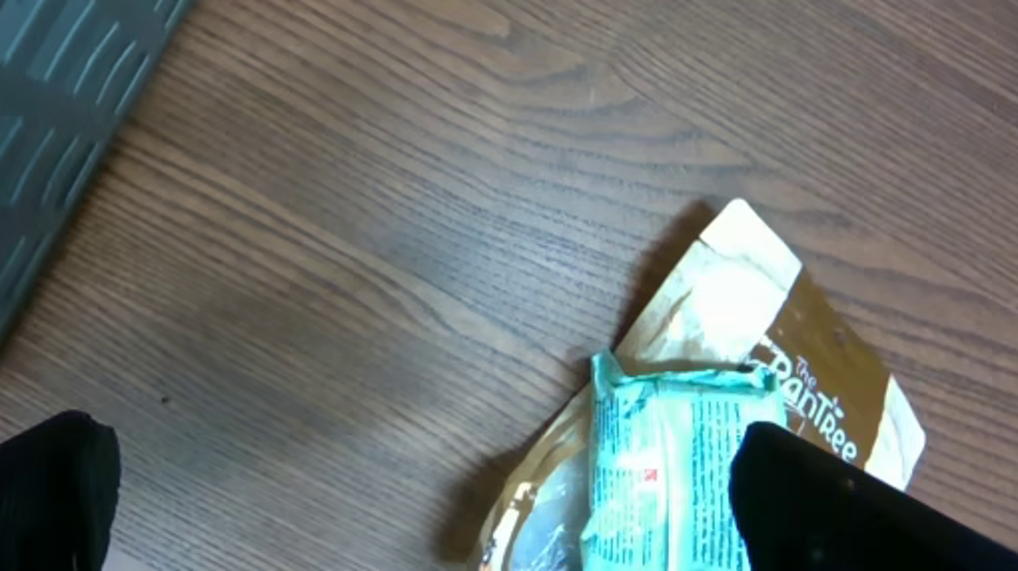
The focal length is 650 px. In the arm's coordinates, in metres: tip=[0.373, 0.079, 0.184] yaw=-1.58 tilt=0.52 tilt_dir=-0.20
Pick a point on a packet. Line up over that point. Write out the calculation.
Packet: at (739, 310)
Spot straight below the gripper: (372, 319)
Offset right in the image: about 0.150 m
Offset up in the image: about 0.006 m
Image right, in the arm's axes = (cos(yaw), sin(yaw)) = (cos(-1.58), sin(-1.58)) = (-0.009, -1.000)
Image up, in the arm's axes = (-sin(yaw), cos(yaw)) = (1.000, -0.009)
Move = offset right * image right + offset up * image up = 0.150 * (-0.009, -1.000) + 0.006 * (1.000, -0.009) = (0.005, -0.150) m
New position = tip + move = (0.373, 0.079) + (0.005, -0.150) = (0.378, -0.071) m
Length of the move = sqrt(0.005^2 + (-0.150)^2) = 0.150 m
Lined up to begin with (within 0.02 m)? 0.150 >= 0.02, so no
